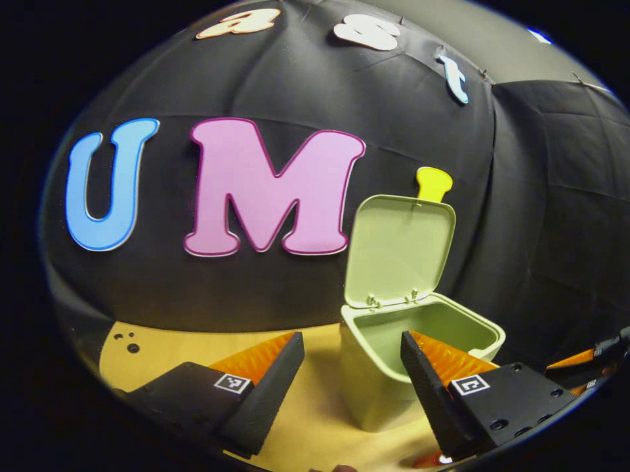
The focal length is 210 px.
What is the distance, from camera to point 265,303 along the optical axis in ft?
1.568

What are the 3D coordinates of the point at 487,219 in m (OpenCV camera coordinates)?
(0.676, -0.081, 0.627)

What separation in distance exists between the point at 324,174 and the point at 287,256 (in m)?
0.213

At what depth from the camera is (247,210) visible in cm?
38.2

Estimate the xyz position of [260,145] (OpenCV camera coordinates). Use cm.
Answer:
(-10.6, -18.5, 34.3)

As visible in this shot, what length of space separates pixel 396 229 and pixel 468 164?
51.5cm

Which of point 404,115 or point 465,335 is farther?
point 404,115

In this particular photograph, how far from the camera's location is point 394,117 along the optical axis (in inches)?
15.90

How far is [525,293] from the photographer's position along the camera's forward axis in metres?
0.491

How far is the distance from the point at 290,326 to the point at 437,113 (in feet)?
2.691

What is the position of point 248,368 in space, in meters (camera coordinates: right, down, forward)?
(-0.041, 0.081, 0.090)

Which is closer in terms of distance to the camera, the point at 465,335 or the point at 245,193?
the point at 465,335

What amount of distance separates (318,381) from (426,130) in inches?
30.63

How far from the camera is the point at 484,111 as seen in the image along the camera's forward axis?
482mm

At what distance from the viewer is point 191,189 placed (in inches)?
13.09

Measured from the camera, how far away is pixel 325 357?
0.474 metres

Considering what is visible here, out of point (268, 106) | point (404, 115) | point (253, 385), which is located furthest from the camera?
point (404, 115)

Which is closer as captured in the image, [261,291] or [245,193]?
[245,193]

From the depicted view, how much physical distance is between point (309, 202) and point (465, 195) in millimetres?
532

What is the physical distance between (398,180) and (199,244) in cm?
47.2

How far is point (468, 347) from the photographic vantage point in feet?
0.755

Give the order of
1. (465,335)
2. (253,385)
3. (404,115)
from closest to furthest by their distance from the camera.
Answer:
(253,385) → (465,335) → (404,115)

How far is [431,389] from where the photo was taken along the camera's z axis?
0.204 feet
